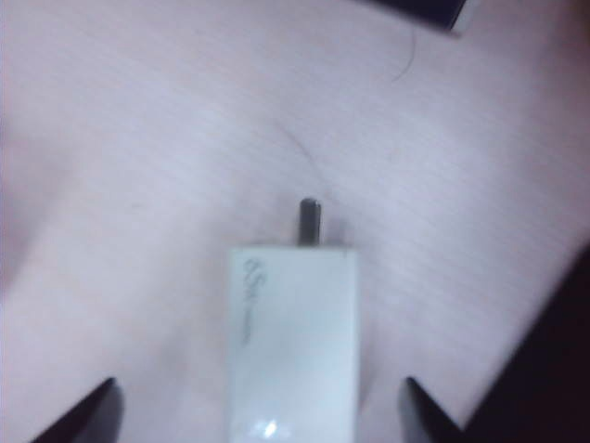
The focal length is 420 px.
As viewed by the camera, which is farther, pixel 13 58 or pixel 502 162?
pixel 13 58

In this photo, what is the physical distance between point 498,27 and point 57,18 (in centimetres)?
19.3

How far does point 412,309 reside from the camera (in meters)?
0.169

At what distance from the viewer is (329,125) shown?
0.575ft

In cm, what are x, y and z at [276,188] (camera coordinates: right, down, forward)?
(-0.8, -1.4, 17.8)

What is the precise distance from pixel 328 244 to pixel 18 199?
0.476 feet

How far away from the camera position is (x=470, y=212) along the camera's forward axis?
0.166m

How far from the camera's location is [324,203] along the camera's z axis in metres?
0.175

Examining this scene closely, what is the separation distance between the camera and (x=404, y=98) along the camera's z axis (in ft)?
0.560

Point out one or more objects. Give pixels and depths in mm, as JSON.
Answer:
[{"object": "charger", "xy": [294, 343], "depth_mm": 143}]

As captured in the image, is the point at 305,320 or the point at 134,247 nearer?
the point at 305,320

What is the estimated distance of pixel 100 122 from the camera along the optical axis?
191mm

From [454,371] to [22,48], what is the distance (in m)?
0.238

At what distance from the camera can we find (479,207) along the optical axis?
165 mm

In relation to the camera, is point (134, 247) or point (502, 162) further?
point (134, 247)

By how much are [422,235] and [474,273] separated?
2.5 centimetres

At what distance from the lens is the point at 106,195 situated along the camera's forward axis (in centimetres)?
19.0

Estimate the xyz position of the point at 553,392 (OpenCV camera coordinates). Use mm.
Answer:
(96, 63, 156)
